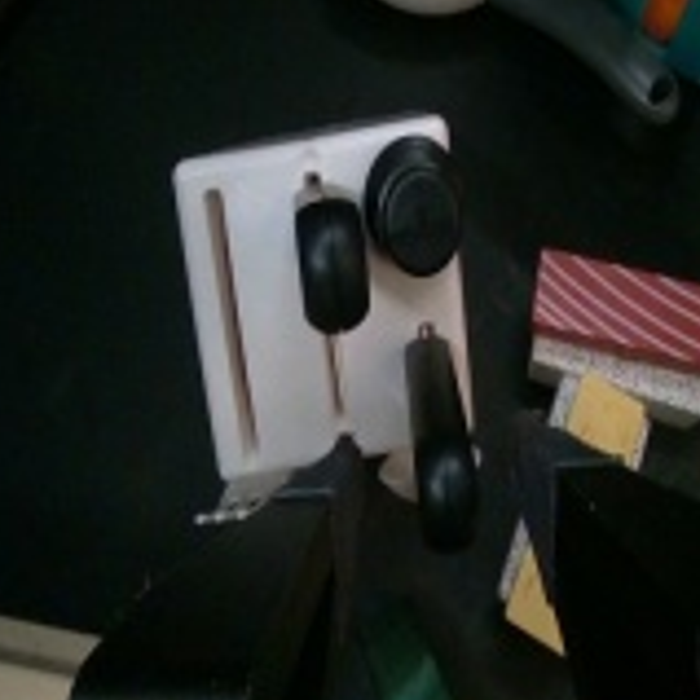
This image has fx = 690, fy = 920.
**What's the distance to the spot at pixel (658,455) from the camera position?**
The depth is 10.9 in.

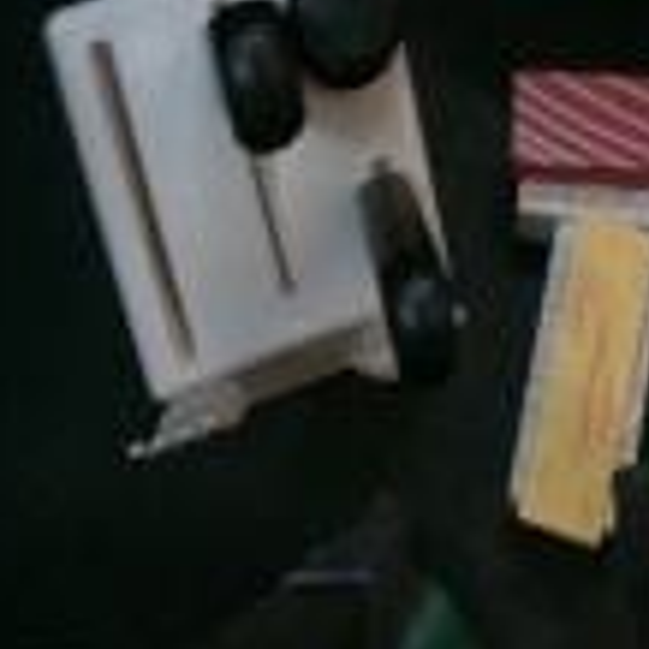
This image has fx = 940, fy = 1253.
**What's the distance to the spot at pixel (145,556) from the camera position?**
The depth is 12.5 in.

